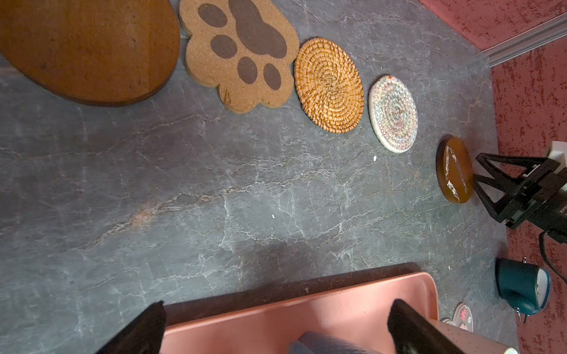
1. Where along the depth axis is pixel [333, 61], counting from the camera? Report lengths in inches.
11.0in.
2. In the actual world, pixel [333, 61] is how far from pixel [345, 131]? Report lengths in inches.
3.2in.
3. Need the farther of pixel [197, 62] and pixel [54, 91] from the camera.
Pixel [197, 62].
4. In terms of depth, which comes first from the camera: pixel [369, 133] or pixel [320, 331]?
Pixel [320, 331].
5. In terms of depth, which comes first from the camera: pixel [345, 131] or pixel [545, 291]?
Pixel [345, 131].
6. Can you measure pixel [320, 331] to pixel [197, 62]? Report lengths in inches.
10.3in.
